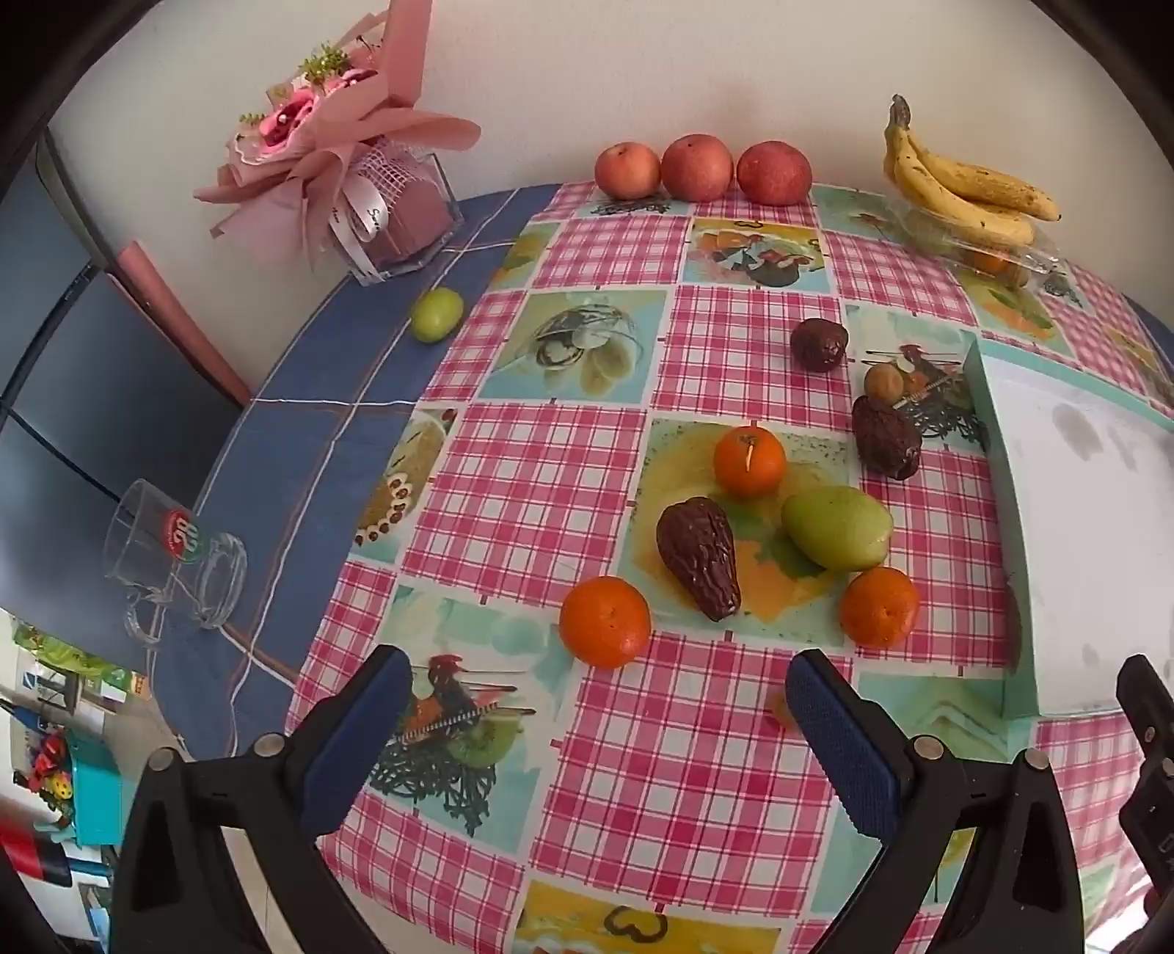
Taking the top-left corner as the origin, which would have the minimum y pixel coordinate, the small green fruit at (x=438, y=310) or the orange at (x=605, y=621)?
The small green fruit.
Would a block dropped immediately to the image-right of the green mango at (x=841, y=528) crowd the space between the green mango and the small green fruit at (x=438, y=310)?
No.
If the orange at (x=605, y=621) is pushed straight away from the green mango, which way does the orange at (x=605, y=621) slide in the image, right or left?
Left.
A rope from the camera is just long enough to reach the small green fruit at (x=438, y=310). Would it reach the green mango too?
Yes.
First claim: the green mango is closer to the camera than the small green fruit at (x=438, y=310). Second claim: the small green fruit at (x=438, y=310) is closer to the camera than the green mango. Which should be rejected, the first claim or the second claim?
The second claim.
In pixel coordinates where y counts downward from the top row, which of the green mango or the small green fruit at (x=438, y=310) has the larger y value?
The green mango.
